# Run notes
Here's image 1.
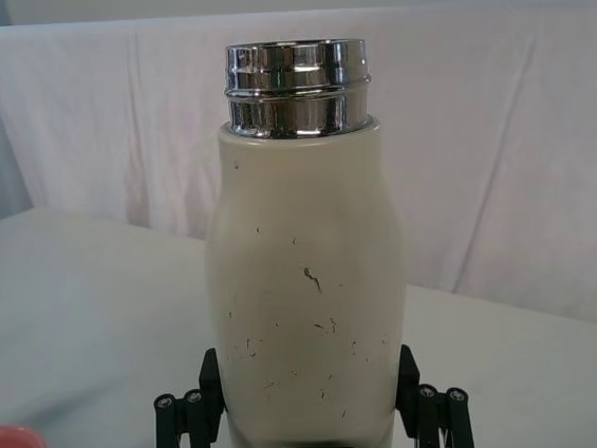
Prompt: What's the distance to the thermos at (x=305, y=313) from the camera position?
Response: About 12.1 centimetres

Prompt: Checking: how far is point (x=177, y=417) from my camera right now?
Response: About 14.6 centimetres

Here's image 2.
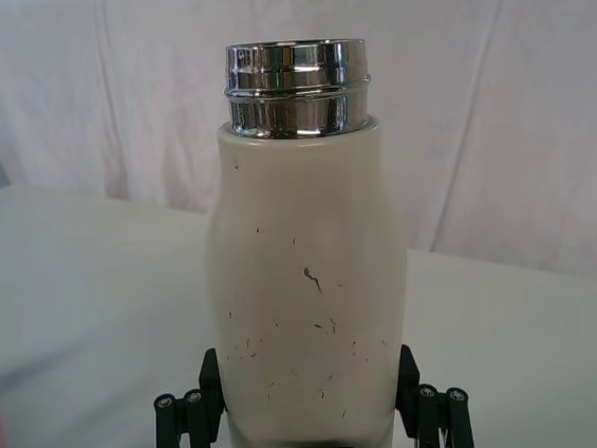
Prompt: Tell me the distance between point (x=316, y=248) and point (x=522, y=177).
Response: About 41.9 centimetres

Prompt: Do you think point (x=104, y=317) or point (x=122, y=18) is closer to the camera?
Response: Point (x=104, y=317)

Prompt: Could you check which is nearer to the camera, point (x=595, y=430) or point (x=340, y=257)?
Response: Point (x=340, y=257)

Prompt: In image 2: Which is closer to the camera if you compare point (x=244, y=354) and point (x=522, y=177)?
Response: Point (x=244, y=354)

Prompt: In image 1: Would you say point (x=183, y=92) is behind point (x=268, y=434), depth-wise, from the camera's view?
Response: Yes

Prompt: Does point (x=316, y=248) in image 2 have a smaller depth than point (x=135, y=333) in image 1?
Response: Yes

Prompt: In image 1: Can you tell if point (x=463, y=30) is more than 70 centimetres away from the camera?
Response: No

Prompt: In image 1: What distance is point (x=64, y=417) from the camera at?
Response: About 31.7 centimetres

